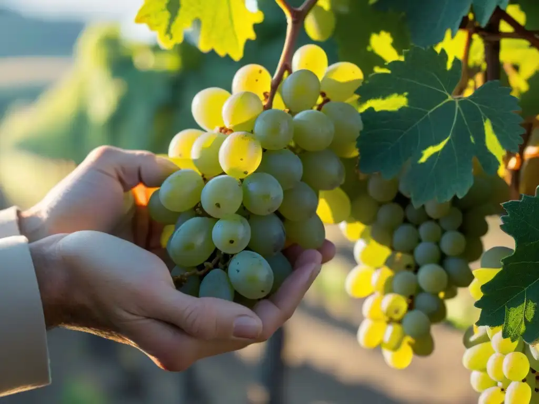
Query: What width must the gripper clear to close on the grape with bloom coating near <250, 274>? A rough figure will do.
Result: 2 centimetres
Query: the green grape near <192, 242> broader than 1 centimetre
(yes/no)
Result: Yes
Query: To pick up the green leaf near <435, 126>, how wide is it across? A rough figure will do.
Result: 9 centimetres
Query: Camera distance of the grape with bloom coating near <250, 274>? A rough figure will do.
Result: 46 centimetres
